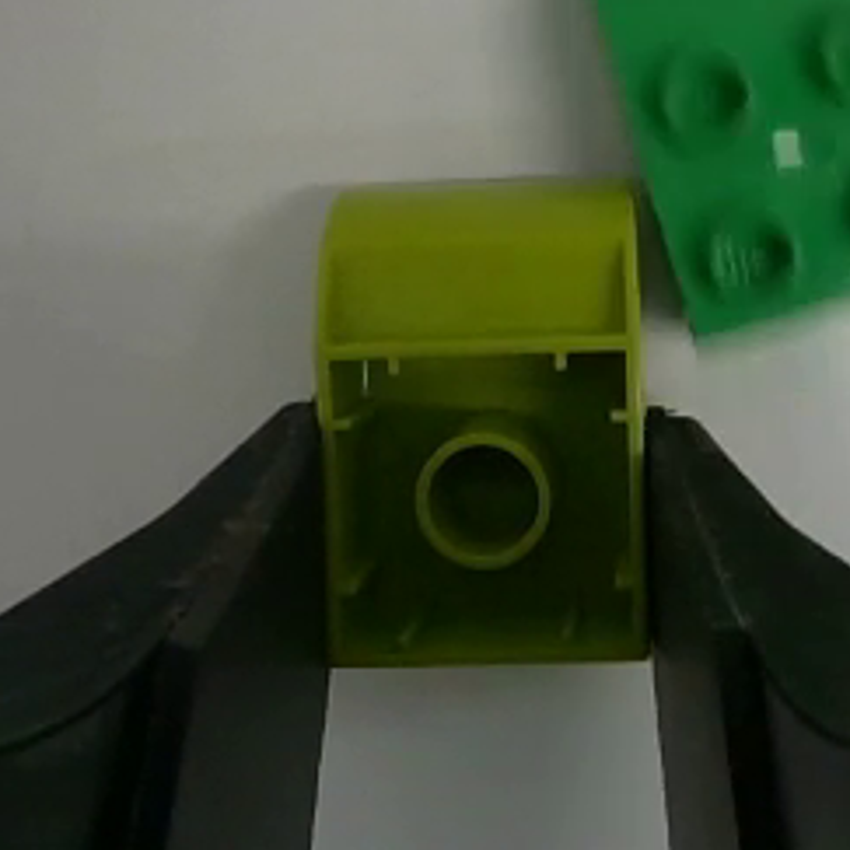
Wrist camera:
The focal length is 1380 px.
**Question:** If the picture were mirrored horizontally, on which side of the green brick at (802, 155) would the lime green lego at (477, 302) show up, right or left?
**Answer:** Right

**Question:** Which way, right or left, should the view swing so the shot moves off the green brick at (802, 155) and onto the lime green lego at (477, 302)?
**Answer:** Left

